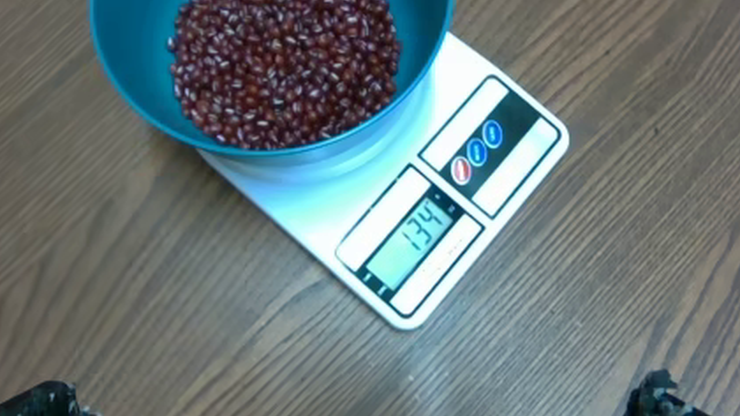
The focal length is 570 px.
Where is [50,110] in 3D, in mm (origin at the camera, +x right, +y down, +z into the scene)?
(-203, -62, 358)

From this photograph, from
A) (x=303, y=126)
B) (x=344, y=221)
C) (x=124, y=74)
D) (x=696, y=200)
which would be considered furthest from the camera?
(x=696, y=200)

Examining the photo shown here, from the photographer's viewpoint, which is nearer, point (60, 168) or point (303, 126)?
point (303, 126)

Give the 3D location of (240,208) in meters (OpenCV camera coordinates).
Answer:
(-0.077, 0.001, 0.338)

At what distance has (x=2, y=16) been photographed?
37.6cm

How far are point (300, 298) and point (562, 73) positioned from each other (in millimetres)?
212

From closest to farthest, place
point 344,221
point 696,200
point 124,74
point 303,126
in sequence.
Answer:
point 124,74, point 303,126, point 344,221, point 696,200

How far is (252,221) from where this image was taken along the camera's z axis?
1.103 feet

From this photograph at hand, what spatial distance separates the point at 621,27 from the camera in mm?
366

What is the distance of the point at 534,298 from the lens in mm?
322

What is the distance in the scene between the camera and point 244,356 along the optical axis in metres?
0.32

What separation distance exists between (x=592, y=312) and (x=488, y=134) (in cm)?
11.5

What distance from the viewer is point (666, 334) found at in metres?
0.32

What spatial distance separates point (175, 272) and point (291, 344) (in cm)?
8.0

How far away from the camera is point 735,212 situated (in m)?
0.33

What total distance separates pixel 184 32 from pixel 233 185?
9.0cm

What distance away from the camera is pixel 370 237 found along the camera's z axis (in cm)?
31.3

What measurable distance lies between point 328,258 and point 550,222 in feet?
0.43

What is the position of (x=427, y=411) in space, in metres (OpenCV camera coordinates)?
(0.031, 0.110, 0.307)

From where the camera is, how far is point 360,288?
0.31m

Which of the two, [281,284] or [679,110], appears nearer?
[281,284]

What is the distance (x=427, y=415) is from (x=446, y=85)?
7.25 inches
